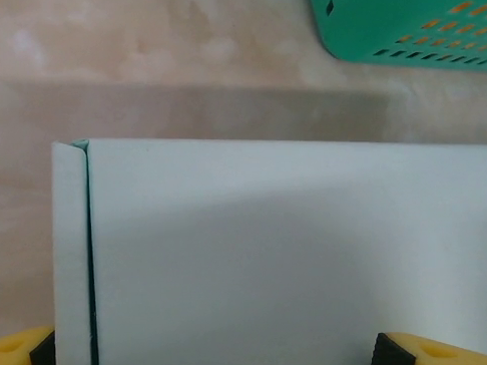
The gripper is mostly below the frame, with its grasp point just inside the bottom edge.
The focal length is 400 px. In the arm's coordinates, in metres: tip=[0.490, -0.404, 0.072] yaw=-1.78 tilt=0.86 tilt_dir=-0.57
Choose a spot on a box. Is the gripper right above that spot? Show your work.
Box: at (232, 274)
Where the gripper would land: (224, 350)
Offset right in the picture ≈ -0.001 m
Offset up in the picture ≈ 0.017 m
Picture right, in the arm's axes = (cos(yaw), sin(yaw)) = (cos(-1.78), sin(-1.78)) = (-0.208, -0.978)
Picture up, in the arm's axes = (-sin(yaw), cos(yaw)) = (0.978, -0.208)
Move = offset right × picture right + offset up × picture up = -0.001 × (-0.208, -0.978) + 0.017 × (0.978, -0.208) = (0.017, -0.003) m
Target = tip + move = (0.490, -0.404) + (0.017, -0.003) = (0.507, -0.407) m
Length of the move = √(0.017² + (-0.003)²) = 0.017 m
Lined up (within 0.02 m)? 0.017 < 0.02, so yes
